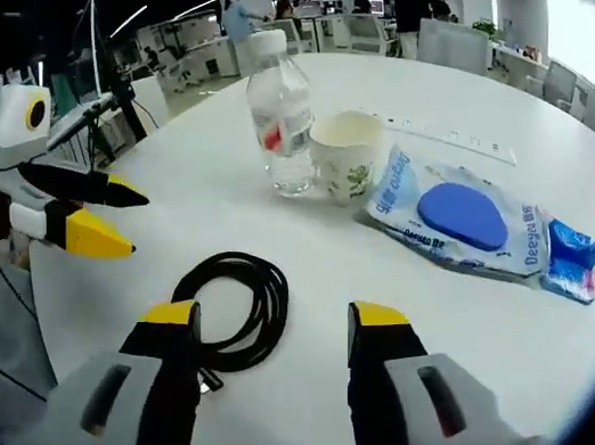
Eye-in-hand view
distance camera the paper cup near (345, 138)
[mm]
206

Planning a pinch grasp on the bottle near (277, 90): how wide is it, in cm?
5.1

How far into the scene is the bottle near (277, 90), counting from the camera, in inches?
7.5

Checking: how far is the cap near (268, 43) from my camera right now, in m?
0.170

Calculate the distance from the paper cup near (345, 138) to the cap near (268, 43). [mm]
108

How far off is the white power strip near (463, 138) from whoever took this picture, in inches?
11.4

